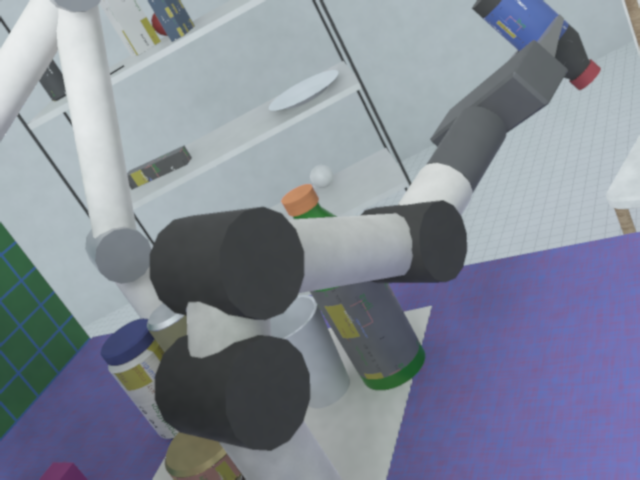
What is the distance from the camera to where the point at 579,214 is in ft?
8.117

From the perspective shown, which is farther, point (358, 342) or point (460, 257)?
point (358, 342)

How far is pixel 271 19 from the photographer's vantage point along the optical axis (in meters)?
3.294

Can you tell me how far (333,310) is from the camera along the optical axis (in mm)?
645

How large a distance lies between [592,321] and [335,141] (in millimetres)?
2975

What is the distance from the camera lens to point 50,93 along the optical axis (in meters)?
1.858

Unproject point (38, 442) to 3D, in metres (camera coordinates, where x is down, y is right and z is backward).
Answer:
(0.255, -0.355, -0.925)

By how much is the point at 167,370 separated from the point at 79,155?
44.7 cm

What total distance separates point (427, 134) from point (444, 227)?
3079 mm

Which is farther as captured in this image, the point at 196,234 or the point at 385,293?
the point at 385,293

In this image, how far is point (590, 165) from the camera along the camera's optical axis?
271.4 cm

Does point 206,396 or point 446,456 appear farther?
point 446,456

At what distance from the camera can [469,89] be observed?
3.520 metres

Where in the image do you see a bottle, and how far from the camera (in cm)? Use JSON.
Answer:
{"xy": [532, 25], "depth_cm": 71.3}

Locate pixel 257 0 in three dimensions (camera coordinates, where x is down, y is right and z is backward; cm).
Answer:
(-54.4, -14.2, -166.7)

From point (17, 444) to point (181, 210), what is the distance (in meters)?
2.698

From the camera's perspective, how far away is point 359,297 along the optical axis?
63.6 centimetres

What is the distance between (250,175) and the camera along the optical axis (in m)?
3.568
